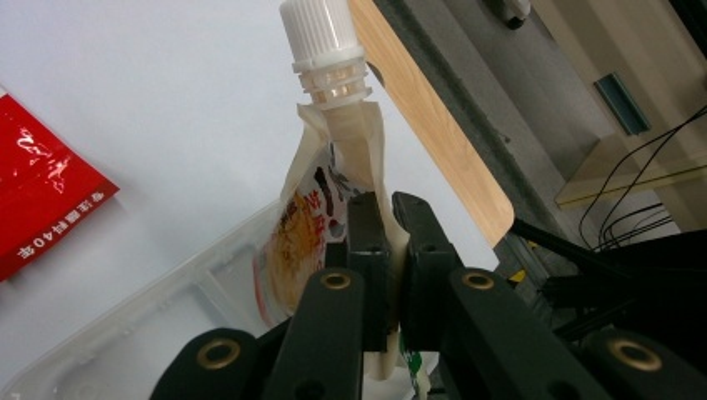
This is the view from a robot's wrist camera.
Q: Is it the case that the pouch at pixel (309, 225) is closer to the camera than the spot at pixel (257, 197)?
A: yep
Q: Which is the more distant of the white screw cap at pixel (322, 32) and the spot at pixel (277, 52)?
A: the spot at pixel (277, 52)
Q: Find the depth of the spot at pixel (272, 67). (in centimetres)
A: roughly 33.9 centimetres
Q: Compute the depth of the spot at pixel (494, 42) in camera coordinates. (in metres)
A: roughly 1.557 metres
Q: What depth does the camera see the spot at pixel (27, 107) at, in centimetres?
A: roughly 24.5 centimetres
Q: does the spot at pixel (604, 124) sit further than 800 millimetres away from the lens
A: yep
